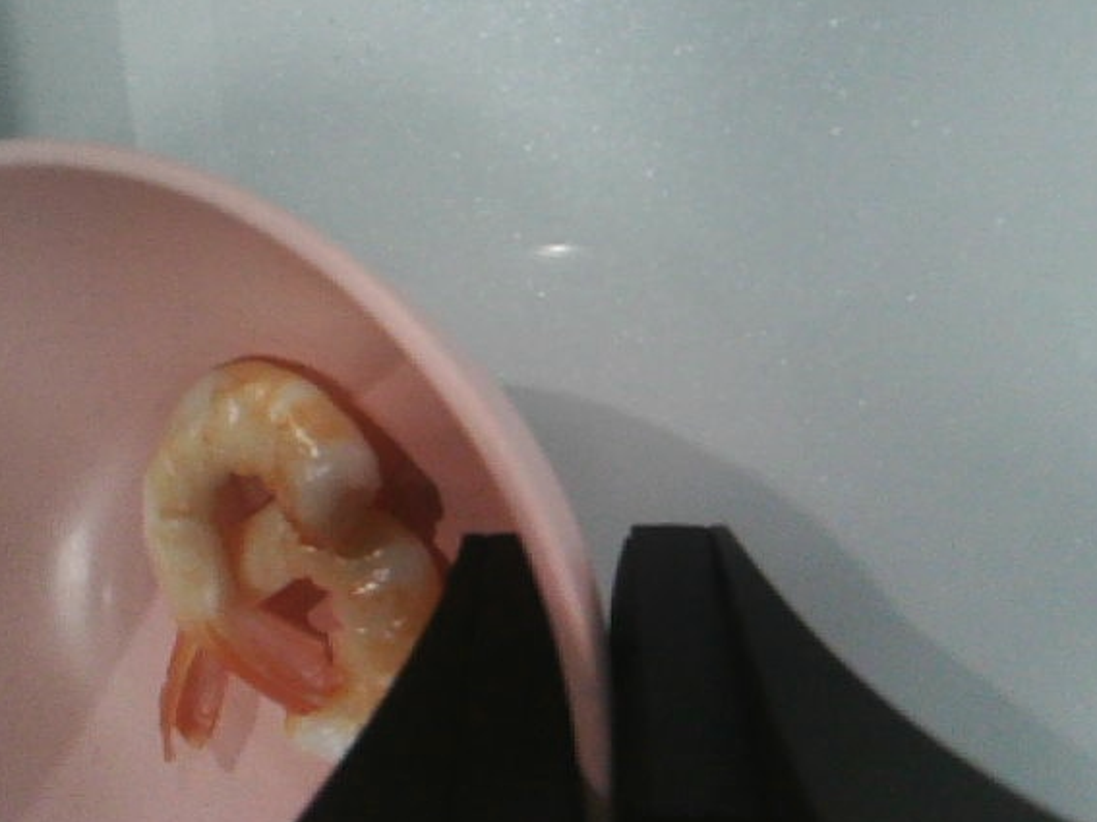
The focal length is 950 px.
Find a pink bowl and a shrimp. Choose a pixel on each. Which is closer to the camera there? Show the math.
Pink bowl: pixel (122, 271), depth ≈ 13.4 cm
Shrimp: pixel (302, 594), depth ≈ 15.5 cm
Comparison: 13.4 < 15.5
Answer: pink bowl
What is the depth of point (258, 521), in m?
0.154
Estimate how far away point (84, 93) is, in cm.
20.2
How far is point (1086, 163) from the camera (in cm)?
13.3
